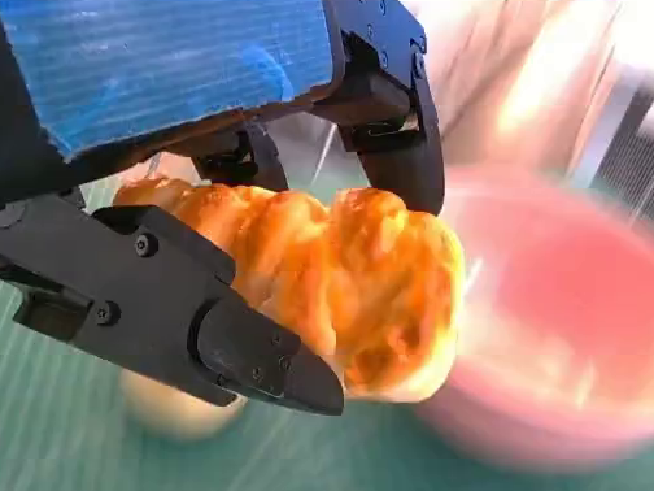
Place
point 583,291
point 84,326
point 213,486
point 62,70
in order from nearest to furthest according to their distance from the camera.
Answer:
point 62,70 < point 84,326 < point 213,486 < point 583,291

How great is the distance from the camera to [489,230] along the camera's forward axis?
36.7 cm

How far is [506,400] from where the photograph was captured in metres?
0.208

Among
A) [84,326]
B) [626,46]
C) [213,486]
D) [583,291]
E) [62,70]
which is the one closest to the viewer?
[62,70]

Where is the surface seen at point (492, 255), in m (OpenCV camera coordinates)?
(0.122, 0.007, 0.372)

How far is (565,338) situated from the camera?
1.165 feet

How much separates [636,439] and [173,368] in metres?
0.202

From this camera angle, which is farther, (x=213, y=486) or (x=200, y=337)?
(x=213, y=486)

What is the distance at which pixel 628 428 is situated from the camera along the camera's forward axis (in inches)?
7.95

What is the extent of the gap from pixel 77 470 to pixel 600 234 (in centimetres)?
34.4

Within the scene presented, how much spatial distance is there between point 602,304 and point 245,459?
247 mm

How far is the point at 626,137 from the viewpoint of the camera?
3.664 ft

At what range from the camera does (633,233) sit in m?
0.329

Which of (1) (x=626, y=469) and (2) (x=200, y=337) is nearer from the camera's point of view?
(2) (x=200, y=337)

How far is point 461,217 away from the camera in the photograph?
36.2cm

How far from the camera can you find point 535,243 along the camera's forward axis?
36.4 centimetres

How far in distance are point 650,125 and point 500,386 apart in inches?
39.92

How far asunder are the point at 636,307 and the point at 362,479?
0.200 meters

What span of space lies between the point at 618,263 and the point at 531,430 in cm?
17.3

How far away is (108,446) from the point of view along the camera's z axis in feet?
0.899

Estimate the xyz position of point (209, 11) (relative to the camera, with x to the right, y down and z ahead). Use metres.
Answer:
(-0.014, -0.029, 0.062)

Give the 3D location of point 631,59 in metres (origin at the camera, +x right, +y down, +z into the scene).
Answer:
(0.588, -0.360, 0.946)

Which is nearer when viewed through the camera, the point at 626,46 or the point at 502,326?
the point at 502,326
